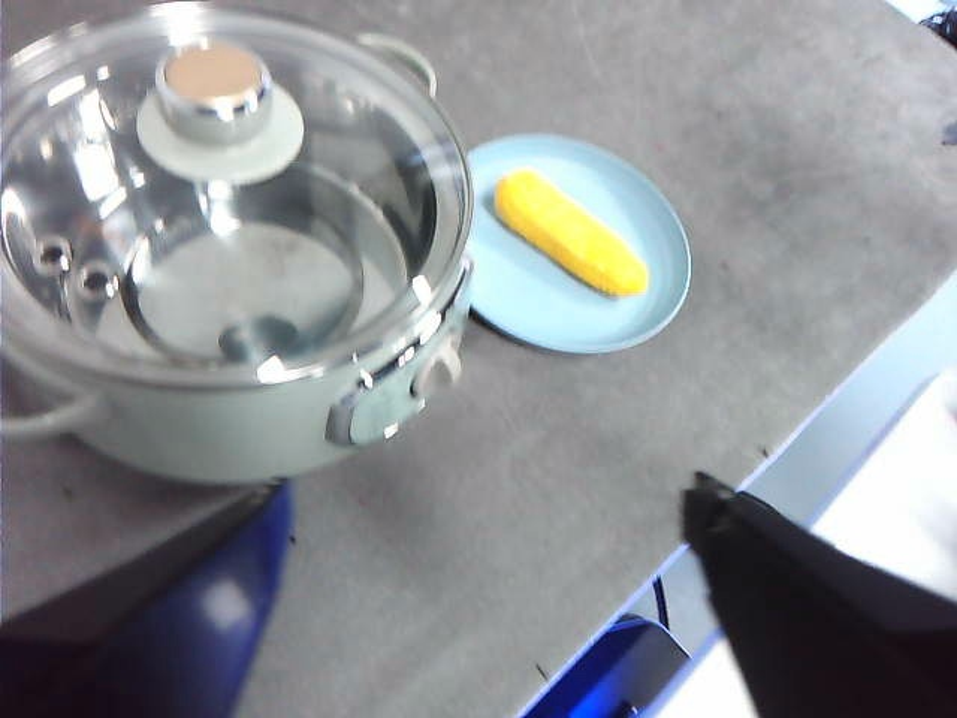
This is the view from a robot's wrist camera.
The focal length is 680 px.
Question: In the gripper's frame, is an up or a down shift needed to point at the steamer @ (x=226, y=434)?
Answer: down

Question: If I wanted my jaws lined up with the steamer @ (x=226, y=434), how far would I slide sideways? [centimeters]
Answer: left: 12.2

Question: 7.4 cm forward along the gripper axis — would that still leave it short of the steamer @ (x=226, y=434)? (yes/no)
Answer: yes

